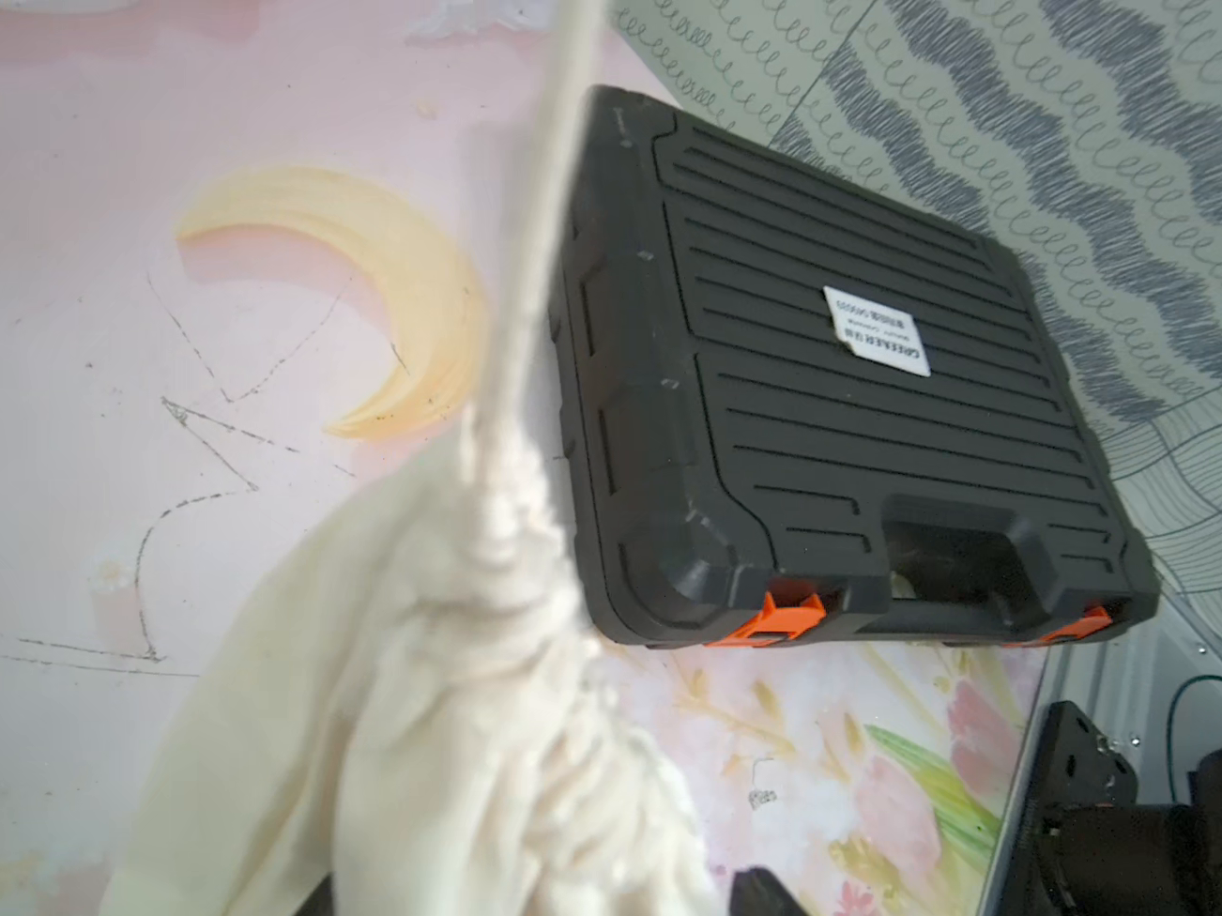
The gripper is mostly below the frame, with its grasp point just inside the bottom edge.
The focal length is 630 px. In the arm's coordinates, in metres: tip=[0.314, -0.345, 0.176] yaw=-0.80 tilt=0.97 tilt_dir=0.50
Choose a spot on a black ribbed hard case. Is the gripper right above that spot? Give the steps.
Black ribbed hard case: pixel (787, 471)
Going straight down, the gripper lands at: (389, 889)
Gap right in the picture ≈ 0.147 m
Gap up in the picture ≈ 0.154 m
Picture right, in the arm's axes = (cos(yaw), sin(yaw)) = (cos(-0.80), sin(-0.80)) = (0.697, -0.717)
Picture up, in the arm's axes = (-sin(yaw), cos(yaw)) = (0.717, 0.697)
Move = gap right × picture right + gap up × picture up = 0.147 × (0.697, -0.717) + 0.154 × (0.717, 0.697) = (0.213, 0.002) m
Target = tip + move = (0.314, -0.345) + (0.213, 0.002) = (0.527, -0.343) m
Distance to move = √(0.213² + 0.002²) = 0.213 m
Lined up (within 0.02 m)? 0.213 ≥ 0.02, so no
